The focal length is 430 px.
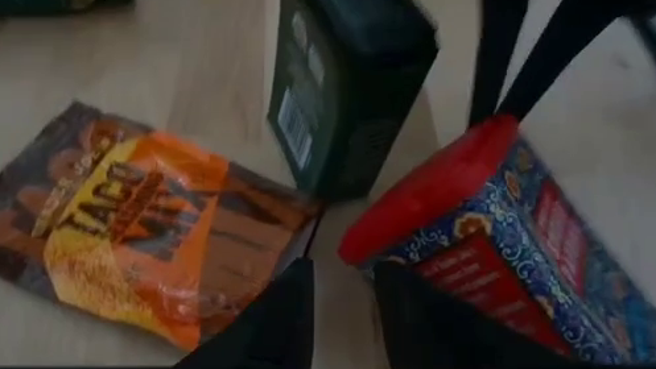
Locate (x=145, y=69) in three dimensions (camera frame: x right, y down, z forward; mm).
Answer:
(-89, -56, 206)

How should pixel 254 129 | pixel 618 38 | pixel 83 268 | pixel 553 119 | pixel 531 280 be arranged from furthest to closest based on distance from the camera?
1. pixel 618 38
2. pixel 553 119
3. pixel 254 129
4. pixel 83 268
5. pixel 531 280

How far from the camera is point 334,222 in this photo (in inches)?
6.96

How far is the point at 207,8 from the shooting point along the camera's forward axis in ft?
0.785

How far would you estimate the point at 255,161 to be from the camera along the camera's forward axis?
0.187 metres

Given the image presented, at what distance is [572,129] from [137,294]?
22.5cm

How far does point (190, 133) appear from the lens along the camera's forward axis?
0.189 meters

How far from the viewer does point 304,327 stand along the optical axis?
7.5 cm

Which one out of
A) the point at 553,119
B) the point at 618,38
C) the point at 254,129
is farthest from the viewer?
the point at 618,38

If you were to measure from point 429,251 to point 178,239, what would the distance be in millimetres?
84

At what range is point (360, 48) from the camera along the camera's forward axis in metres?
0.118

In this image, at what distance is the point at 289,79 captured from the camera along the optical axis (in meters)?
0.162

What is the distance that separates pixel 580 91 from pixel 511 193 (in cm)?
18.4

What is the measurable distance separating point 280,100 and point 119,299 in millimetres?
97

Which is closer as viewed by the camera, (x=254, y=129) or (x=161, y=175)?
(x=161, y=175)

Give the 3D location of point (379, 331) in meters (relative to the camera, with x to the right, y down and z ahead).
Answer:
(0.019, 0.054, 0.155)

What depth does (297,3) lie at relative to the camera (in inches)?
5.42

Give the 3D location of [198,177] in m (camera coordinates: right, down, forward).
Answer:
(-0.050, -0.003, 0.163)

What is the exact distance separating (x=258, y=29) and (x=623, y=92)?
216mm

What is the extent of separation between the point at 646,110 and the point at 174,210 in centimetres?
26.5

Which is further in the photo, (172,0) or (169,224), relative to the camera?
(172,0)

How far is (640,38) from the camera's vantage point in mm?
295

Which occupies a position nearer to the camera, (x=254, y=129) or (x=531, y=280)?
(x=531, y=280)
